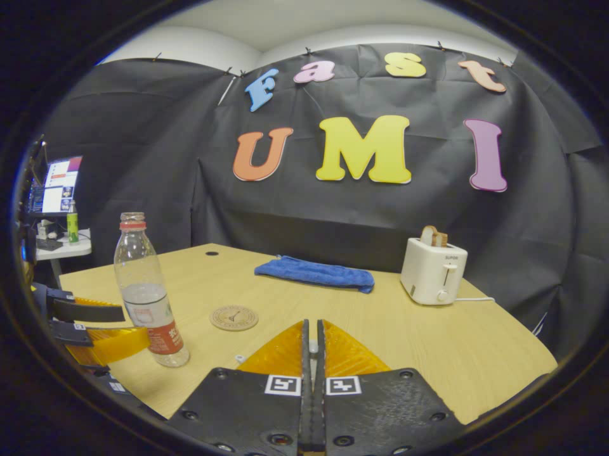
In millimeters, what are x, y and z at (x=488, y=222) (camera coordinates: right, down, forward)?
(595, -26, 453)

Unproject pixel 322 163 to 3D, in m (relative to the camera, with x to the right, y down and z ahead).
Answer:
(0.068, -0.287, 0.748)

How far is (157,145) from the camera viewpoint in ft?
2.622

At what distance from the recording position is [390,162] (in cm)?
61.9

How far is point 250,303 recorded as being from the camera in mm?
409

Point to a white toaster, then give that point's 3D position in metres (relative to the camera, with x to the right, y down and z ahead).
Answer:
(433, 271), at (0.294, 0.112, 0.385)

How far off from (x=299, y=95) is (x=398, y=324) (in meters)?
1.088

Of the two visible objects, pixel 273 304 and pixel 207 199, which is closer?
pixel 273 304

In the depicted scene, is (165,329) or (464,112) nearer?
(165,329)

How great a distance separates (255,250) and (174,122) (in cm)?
97.6

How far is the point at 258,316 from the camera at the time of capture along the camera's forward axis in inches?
13.90

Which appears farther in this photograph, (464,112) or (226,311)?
(464,112)

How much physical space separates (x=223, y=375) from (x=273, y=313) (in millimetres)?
337

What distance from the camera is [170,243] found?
93.8cm

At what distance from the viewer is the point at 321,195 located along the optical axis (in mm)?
748

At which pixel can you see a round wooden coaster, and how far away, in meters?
[233, 318], 0.331 meters

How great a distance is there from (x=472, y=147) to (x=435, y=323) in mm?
611

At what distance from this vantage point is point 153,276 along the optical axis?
0.562 feet

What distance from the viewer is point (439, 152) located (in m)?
0.519

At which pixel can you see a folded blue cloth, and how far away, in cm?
(314,273), 57.8 cm
